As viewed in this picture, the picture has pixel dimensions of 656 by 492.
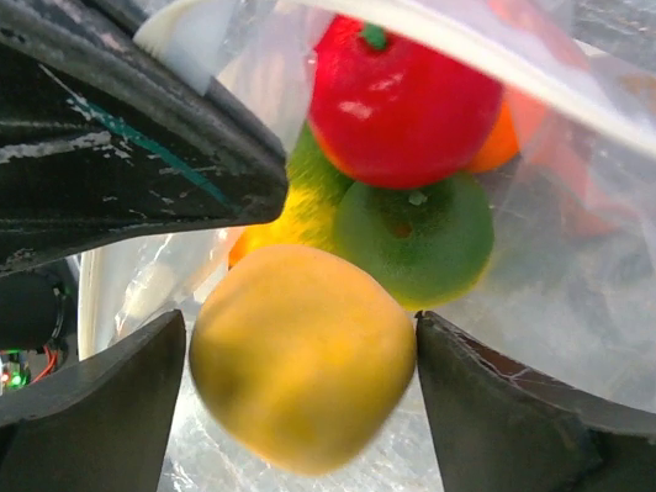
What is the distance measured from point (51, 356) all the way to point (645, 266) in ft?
1.30

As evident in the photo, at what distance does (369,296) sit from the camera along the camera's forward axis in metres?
0.12

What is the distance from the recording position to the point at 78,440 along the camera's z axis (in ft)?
0.25

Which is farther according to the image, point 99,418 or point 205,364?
point 205,364

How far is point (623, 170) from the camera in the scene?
0.25 meters

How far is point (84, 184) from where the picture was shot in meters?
0.07

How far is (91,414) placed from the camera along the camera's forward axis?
0.267 feet

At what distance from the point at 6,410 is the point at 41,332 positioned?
0.32 metres

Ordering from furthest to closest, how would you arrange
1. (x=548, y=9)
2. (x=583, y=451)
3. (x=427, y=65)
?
(x=548, y=9)
(x=427, y=65)
(x=583, y=451)

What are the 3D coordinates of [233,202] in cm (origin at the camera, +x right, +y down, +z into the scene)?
(-1.7, -0.8, 8.7)

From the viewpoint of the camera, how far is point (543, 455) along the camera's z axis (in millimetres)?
71

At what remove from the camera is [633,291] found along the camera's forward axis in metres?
0.25

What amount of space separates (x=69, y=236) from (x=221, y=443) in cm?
27.4

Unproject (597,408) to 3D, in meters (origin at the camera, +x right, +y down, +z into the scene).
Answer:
(0.043, 0.026, 0.077)

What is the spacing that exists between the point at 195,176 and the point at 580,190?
0.780 ft

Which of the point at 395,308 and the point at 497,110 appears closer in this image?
the point at 395,308

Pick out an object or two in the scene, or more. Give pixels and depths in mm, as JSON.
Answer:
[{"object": "red fruit", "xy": [397, 102], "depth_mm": 165}, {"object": "blurred yellow fruit", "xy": [303, 354], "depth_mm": 111}]

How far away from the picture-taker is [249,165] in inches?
3.17
